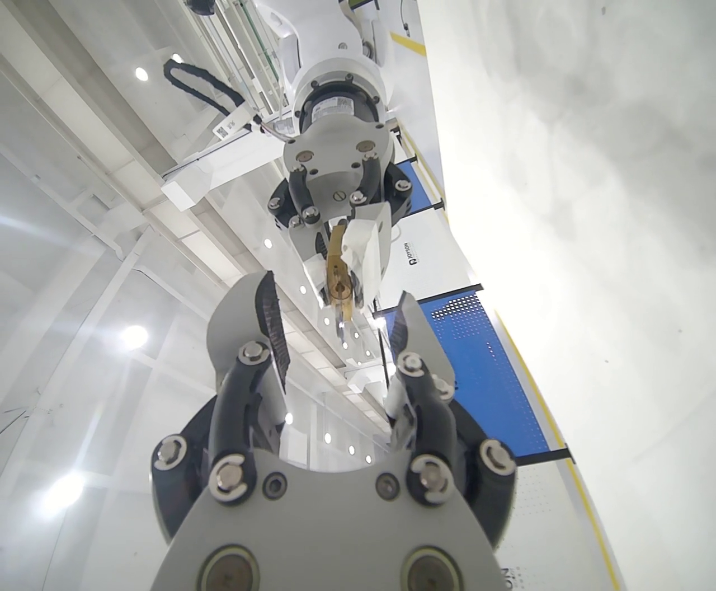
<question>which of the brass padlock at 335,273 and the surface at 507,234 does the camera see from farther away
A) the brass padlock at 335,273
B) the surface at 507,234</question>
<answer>B)</answer>
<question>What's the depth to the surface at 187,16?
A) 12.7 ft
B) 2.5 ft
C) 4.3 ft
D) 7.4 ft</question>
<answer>A)</answer>
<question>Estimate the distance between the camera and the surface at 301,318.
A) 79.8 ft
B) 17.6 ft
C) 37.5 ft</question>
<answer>B)</answer>
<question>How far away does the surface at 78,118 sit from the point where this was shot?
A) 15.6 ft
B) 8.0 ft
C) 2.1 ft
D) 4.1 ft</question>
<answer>B)</answer>
